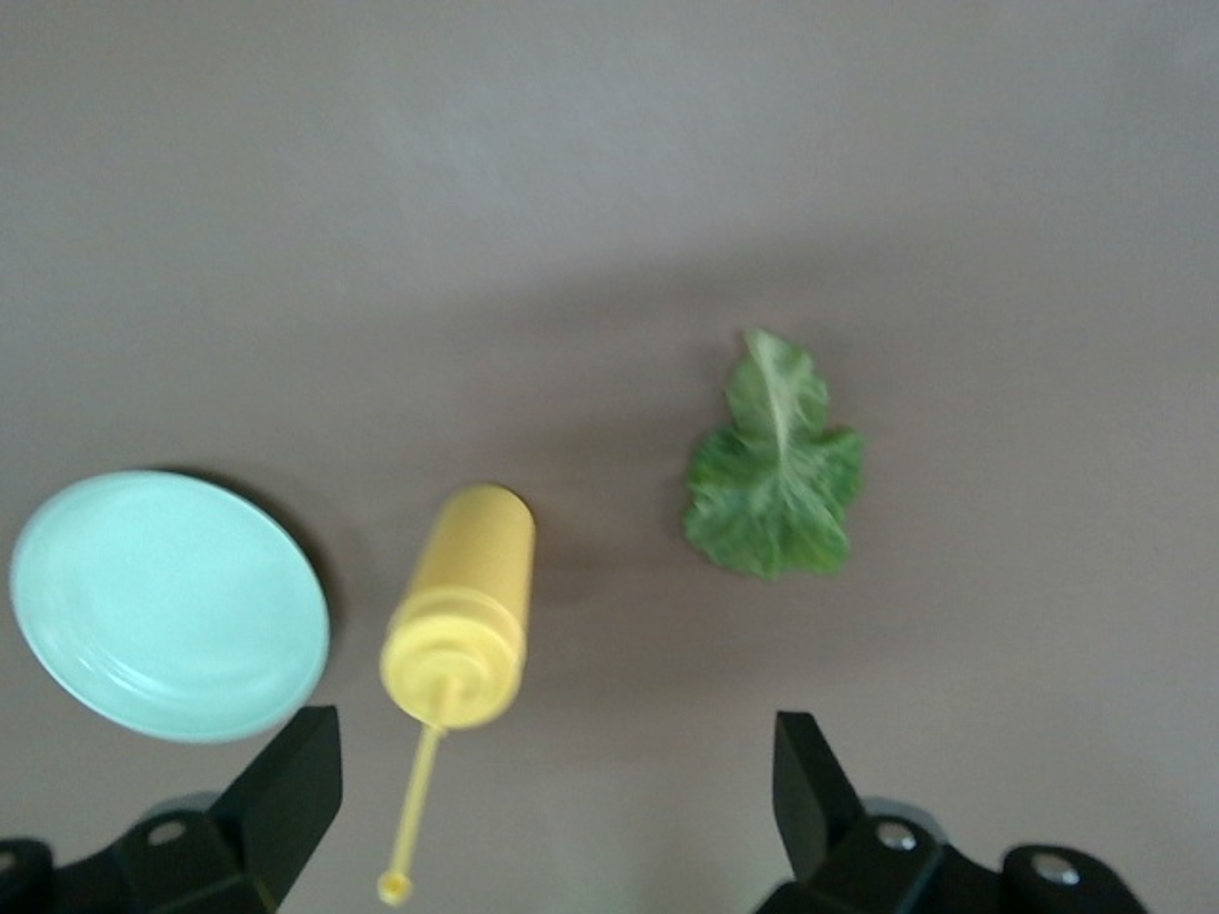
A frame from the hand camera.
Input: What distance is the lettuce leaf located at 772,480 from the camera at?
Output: 46.9 centimetres
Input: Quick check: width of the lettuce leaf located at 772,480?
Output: 10.6 centimetres
